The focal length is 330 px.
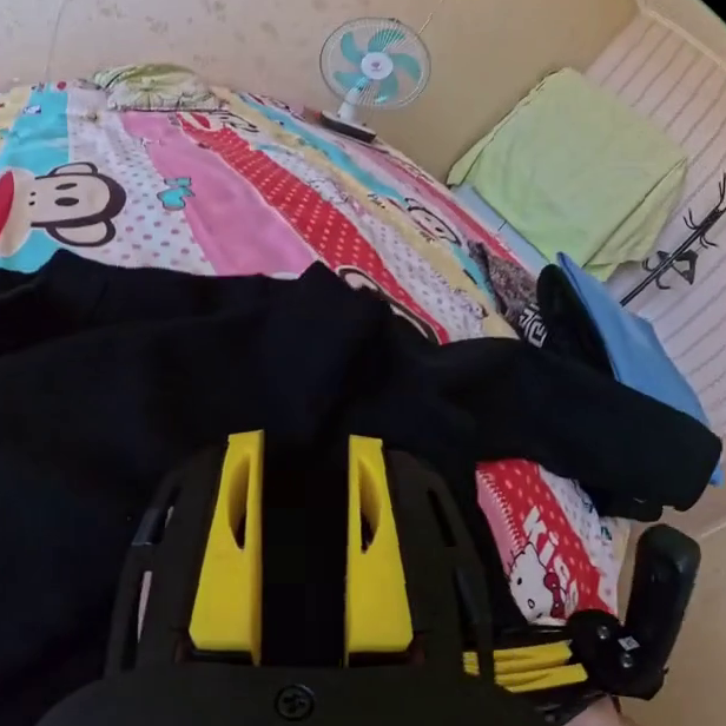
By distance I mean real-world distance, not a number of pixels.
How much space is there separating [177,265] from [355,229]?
0.904ft

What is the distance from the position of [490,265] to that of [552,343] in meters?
0.282

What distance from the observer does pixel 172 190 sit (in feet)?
1.111

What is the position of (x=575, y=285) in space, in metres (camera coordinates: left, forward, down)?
(-0.310, 0.443, -0.126)

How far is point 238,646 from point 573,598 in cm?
33.0

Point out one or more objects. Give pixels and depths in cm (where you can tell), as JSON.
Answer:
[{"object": "green cloth", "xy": [579, 166]}, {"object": "small fan", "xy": [373, 67]}, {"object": "bedsheet", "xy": [210, 198], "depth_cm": 35.8}, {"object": "black branching rack", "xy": [690, 245]}, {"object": "blue cloth", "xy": [634, 344]}]

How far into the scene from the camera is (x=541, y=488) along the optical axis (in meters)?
0.294

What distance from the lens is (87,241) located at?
22.7 centimetres

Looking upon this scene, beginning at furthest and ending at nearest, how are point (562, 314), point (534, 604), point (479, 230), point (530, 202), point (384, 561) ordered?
point (530, 202)
point (479, 230)
point (562, 314)
point (534, 604)
point (384, 561)

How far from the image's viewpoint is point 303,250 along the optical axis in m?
0.364

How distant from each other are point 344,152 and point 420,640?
100.6 centimetres

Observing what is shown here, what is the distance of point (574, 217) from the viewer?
61.04 inches

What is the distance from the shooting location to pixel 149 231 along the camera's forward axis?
271mm

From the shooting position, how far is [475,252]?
72.5cm

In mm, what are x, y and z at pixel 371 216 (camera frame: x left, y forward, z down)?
(-20, 545, -246)

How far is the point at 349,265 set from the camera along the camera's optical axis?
1.272 feet

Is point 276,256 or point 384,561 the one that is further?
point 276,256

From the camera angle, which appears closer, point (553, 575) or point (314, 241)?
point (553, 575)
